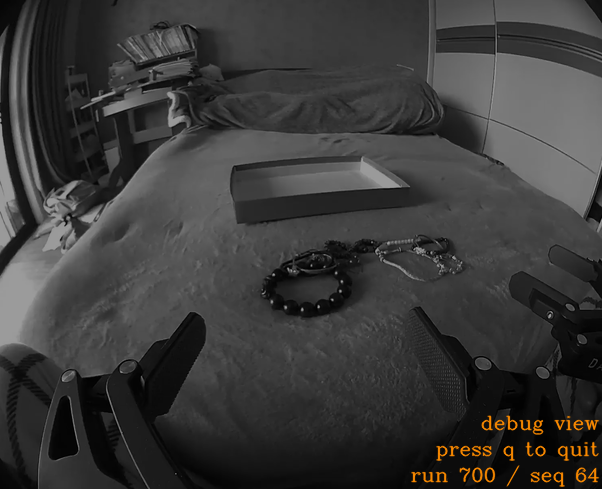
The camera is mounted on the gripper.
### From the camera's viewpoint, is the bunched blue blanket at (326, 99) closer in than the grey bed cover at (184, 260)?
No.

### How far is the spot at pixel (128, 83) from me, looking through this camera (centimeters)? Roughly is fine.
122 cm.

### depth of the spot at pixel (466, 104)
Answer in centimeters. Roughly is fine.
133 cm.

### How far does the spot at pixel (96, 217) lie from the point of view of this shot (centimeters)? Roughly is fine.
109 cm.

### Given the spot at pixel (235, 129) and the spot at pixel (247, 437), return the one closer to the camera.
The spot at pixel (247, 437).

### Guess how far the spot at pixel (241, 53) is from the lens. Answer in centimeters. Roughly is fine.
143 cm.

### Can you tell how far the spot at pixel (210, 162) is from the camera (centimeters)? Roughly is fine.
63 cm.

